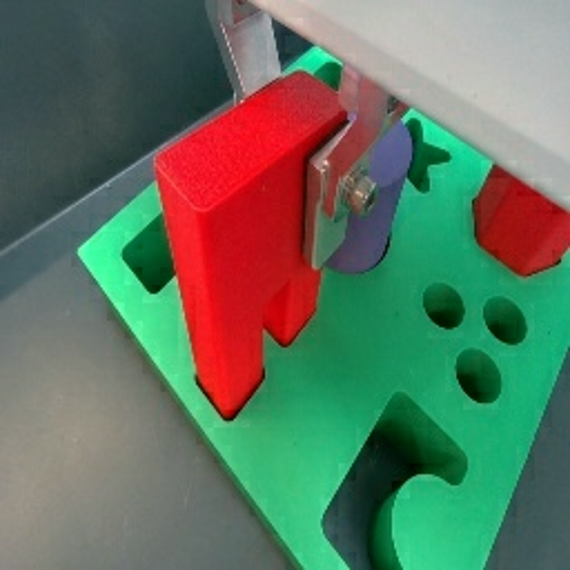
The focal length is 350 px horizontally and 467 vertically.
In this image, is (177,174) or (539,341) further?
(539,341)

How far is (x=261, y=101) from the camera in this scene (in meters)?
0.116

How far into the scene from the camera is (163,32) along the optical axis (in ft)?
0.921

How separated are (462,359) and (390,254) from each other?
0.182 ft

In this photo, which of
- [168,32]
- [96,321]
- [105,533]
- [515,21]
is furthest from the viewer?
[168,32]

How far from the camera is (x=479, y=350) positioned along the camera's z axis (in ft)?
0.570

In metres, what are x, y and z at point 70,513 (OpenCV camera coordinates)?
(-0.114, 0.093, 0.188)

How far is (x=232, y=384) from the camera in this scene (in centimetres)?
15.2

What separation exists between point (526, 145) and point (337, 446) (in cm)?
11.9

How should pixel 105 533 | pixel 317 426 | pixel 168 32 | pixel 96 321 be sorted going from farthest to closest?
pixel 168 32, pixel 96 321, pixel 105 533, pixel 317 426

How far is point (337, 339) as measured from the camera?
17.6cm

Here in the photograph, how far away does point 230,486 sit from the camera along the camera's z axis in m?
0.193

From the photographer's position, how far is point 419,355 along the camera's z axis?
172 millimetres

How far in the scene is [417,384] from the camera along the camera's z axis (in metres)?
0.166

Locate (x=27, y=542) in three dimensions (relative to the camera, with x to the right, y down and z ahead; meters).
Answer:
(-0.132, 0.102, 0.182)

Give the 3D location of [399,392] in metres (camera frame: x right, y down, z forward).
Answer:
(0.058, 0.039, 0.165)

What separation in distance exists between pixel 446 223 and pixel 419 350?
0.070m

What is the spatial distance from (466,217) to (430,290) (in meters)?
0.048

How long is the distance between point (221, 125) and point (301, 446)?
0.347 feet

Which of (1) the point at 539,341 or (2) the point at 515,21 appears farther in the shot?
(1) the point at 539,341

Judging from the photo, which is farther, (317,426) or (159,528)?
(159,528)

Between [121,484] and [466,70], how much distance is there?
212 millimetres

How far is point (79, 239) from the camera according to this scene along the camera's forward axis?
26.8 cm
